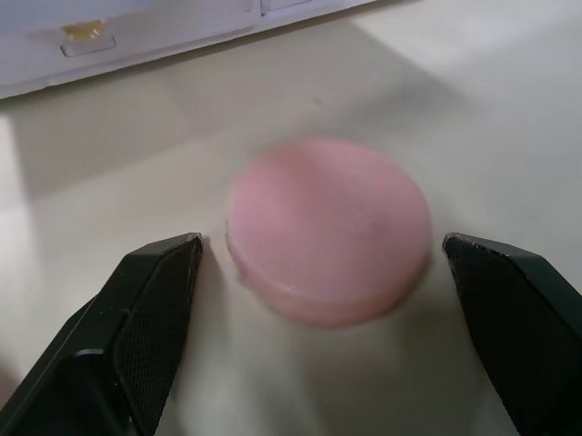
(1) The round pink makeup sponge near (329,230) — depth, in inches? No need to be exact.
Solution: 3 in
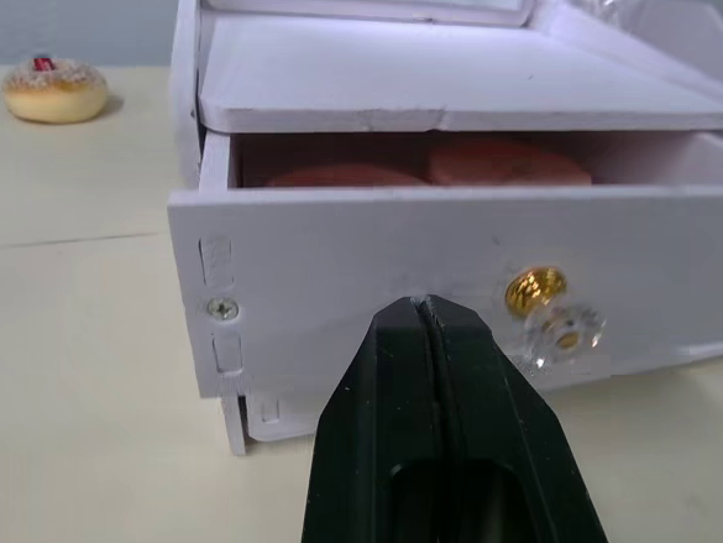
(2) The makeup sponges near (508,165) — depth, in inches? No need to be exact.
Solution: 6 in
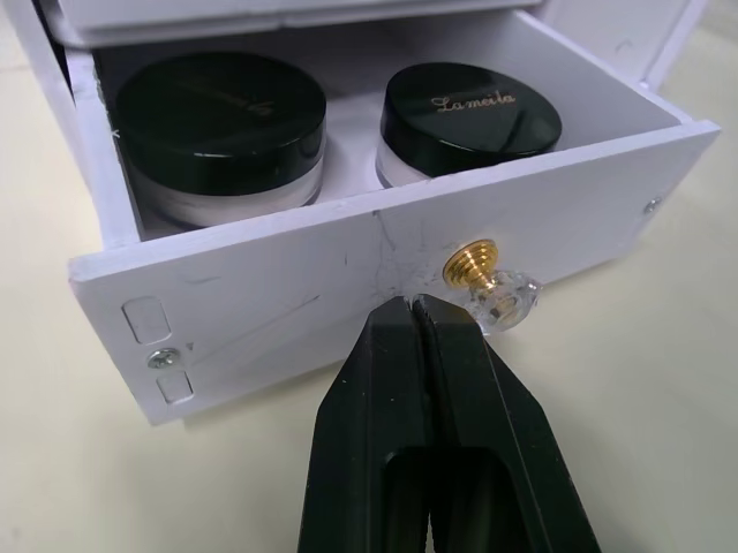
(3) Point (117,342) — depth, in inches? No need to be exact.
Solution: 3 in
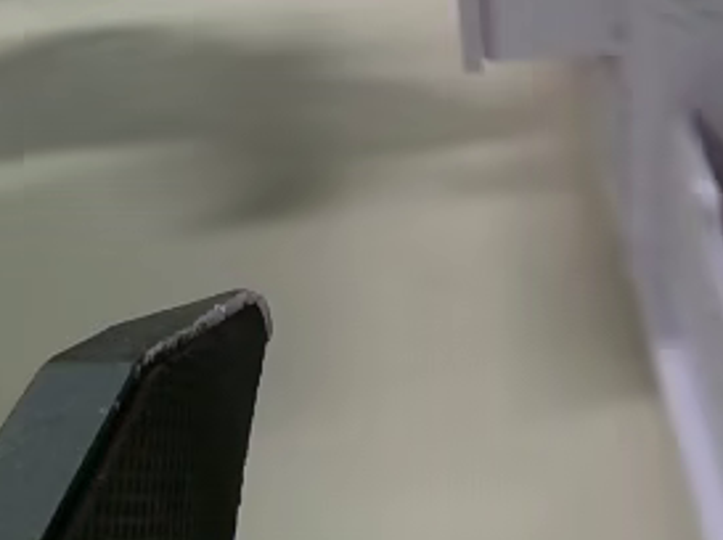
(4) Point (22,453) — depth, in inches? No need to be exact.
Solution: 3 in
